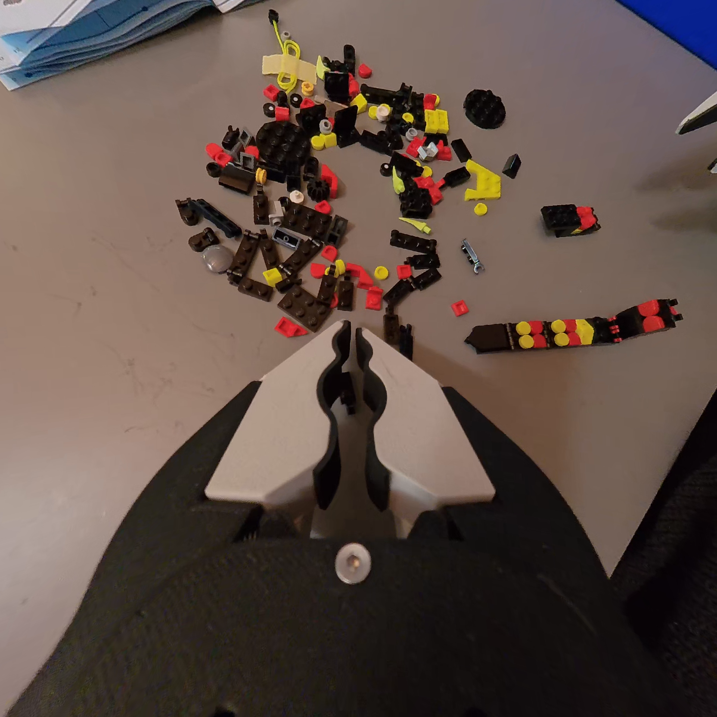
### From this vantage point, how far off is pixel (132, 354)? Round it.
14 cm

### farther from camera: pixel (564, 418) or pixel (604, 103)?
pixel (604, 103)

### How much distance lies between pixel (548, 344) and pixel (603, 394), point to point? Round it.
5 cm

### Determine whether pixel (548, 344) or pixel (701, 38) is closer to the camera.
pixel (548, 344)

